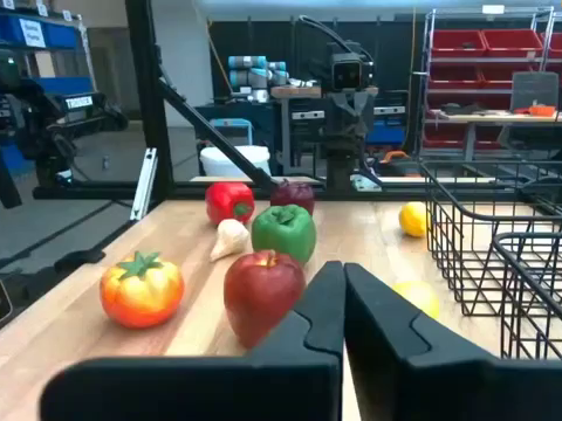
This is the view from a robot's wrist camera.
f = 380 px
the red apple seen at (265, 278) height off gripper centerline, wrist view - Down: 11.0 cm
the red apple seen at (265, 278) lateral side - Left
